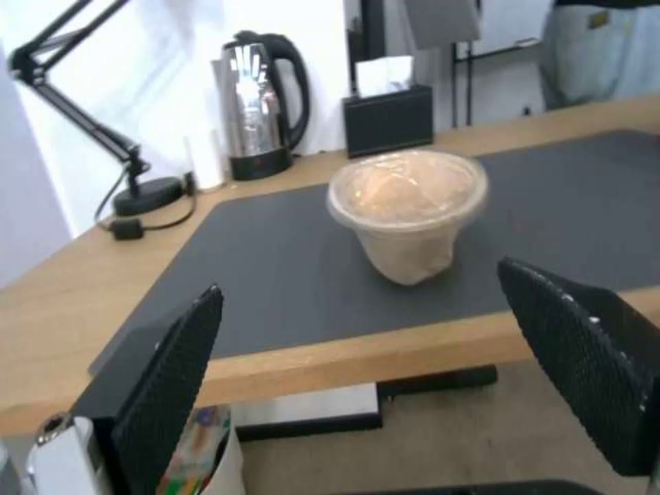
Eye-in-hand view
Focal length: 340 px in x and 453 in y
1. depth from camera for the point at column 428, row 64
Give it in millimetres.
It's 2791 mm away.
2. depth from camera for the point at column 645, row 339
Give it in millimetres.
It's 74 mm away.
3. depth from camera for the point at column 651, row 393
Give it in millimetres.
It's 66 mm away.
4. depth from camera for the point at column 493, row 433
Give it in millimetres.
It's 1102 mm away.
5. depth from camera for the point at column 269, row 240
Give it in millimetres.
It's 437 mm away.
